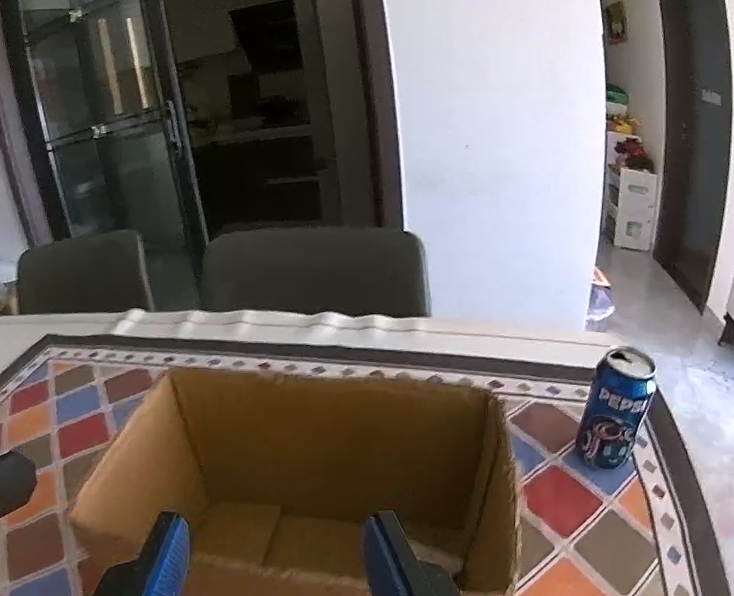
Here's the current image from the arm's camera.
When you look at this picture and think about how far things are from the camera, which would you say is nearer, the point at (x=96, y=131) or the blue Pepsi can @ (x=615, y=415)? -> blue Pepsi can @ (x=615, y=415)
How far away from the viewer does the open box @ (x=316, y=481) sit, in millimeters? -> 345
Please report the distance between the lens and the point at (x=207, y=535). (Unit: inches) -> 13.5
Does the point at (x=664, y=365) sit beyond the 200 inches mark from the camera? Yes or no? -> No.
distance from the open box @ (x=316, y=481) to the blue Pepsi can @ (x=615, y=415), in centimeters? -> 27.5
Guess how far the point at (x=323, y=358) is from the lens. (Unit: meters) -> 0.612
